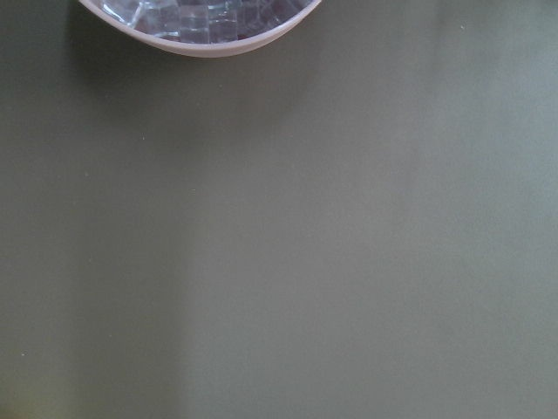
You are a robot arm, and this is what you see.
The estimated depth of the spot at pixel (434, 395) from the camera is 35.6 cm.
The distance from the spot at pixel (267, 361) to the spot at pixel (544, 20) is 37.9 cm.
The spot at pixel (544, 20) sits 34.7 cm from the camera.
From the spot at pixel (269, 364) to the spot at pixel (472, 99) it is 28.5 cm.
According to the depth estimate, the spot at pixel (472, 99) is 34.5 cm from the camera.
